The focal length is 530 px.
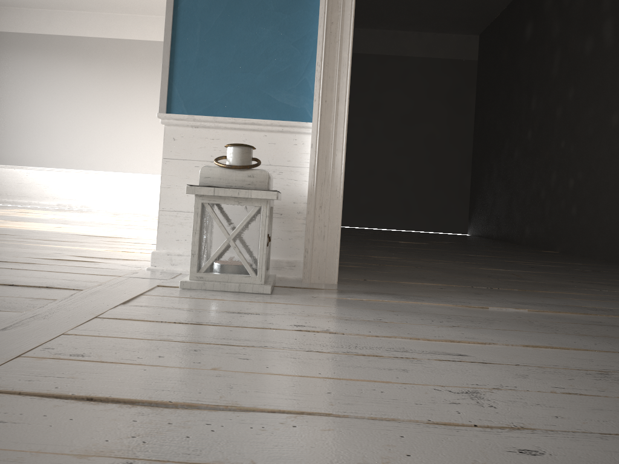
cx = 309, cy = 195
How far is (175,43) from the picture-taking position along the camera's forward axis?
80.2 inches

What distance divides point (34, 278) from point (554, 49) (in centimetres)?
524

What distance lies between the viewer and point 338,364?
98 cm

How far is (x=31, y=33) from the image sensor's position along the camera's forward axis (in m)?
8.12

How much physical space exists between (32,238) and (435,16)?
6113 millimetres

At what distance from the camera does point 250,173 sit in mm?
1705

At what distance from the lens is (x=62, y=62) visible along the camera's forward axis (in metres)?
8.10

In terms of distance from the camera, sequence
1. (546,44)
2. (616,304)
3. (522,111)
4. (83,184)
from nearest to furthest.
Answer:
(616,304) < (546,44) < (522,111) < (83,184)

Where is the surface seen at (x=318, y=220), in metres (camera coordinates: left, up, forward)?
(-0.03, -0.09, 1.98)

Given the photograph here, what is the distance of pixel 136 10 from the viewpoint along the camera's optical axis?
7915 mm

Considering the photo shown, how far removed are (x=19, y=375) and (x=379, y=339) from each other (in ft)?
2.31

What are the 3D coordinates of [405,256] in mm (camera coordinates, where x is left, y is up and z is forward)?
(-614, -388, 3403)

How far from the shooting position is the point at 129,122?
8077mm

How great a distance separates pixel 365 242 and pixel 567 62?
103 inches

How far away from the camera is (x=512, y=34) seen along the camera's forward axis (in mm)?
6600

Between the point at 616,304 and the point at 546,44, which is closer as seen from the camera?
the point at 616,304

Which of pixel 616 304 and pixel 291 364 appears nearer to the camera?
pixel 291 364

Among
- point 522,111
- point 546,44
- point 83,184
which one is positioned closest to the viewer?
point 546,44

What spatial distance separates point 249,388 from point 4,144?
863 cm

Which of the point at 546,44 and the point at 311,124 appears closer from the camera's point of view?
the point at 311,124

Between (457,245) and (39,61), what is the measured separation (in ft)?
22.2

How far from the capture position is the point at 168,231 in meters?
2.02

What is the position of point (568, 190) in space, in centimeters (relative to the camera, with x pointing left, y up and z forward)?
(-236, 5, 487)
